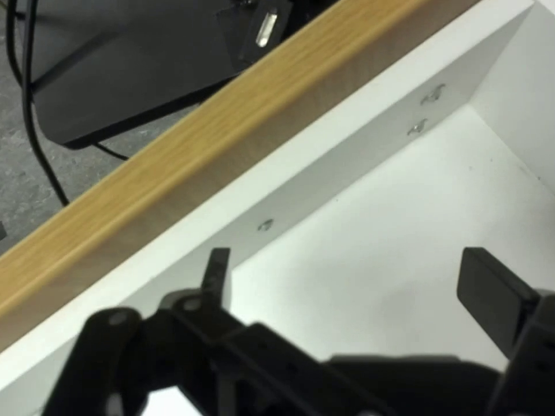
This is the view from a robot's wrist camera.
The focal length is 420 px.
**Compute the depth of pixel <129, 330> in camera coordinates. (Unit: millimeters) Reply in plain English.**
Pixel <129, 330> has a depth from the camera of 102 millimeters.

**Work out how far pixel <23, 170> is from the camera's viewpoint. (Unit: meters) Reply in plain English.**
Pixel <23, 170> has a depth from the camera of 1.165 meters.

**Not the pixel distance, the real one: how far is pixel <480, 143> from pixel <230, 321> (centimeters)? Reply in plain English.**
Taking depth into account, pixel <480, 143> and pixel <230, 321> are 18.7 centimeters apart.

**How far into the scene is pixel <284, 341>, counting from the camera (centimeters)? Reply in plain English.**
Pixel <284, 341> lies at roughly 9.4 centimeters from the camera.

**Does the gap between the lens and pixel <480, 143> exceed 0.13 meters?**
yes

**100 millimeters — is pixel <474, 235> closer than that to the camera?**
no

